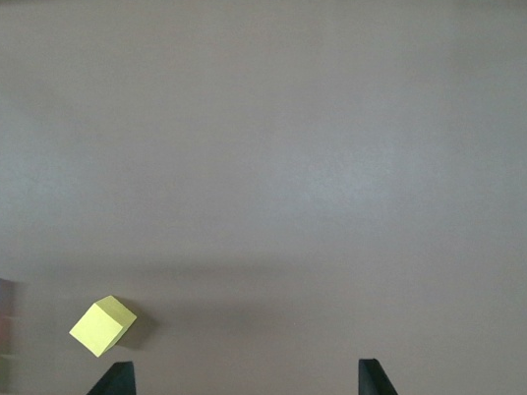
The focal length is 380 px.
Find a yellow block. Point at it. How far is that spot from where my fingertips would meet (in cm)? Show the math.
Where the fingertips would meet: pixel (247, 365), depth ≈ 16.4 cm
Yellow block: pixel (103, 325), depth ≈ 58.1 cm
Ahead = object depth - fingertip depth = 58.1 - 16.4 = 41.7 cm
Right of the fingertips ≈ -24.8 cm
Down from the fingertips ≈ 9.3 cm
Distance = √(ahead² + right² + down²) = √(41.7² + (-24.8)² + 9.3²) = 49.4 cm
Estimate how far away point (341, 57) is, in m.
0.61
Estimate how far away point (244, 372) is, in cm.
63.5
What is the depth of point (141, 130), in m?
0.63
